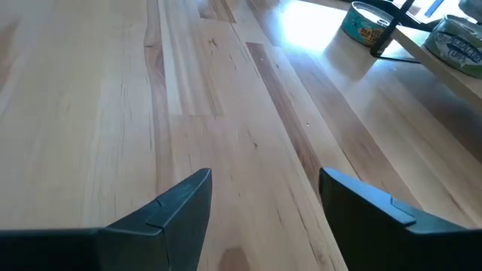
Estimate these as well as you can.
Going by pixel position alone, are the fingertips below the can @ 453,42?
Yes.
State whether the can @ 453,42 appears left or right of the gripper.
Right.
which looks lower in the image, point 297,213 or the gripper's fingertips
Point 297,213.
